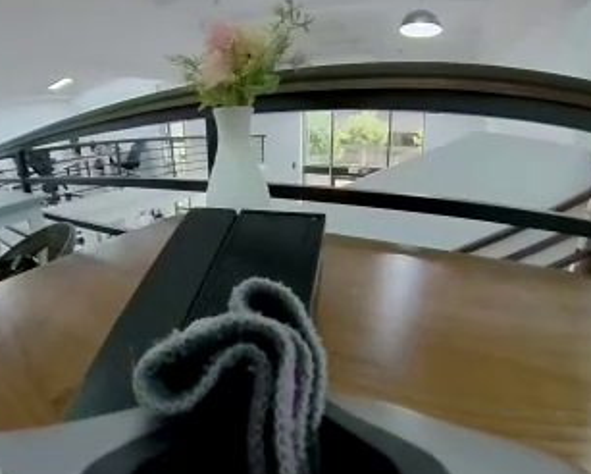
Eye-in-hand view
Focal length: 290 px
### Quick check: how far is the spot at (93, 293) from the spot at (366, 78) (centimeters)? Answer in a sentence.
As the crow flies, the spot at (93, 293) to the spot at (366, 78) is 54.7 cm.

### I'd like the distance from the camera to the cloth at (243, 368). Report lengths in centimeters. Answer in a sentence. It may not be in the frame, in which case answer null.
The cloth at (243, 368) has a depth from the camera of 8.3 cm.

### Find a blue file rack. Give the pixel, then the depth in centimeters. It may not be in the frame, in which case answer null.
null

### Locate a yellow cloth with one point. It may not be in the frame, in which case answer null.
null

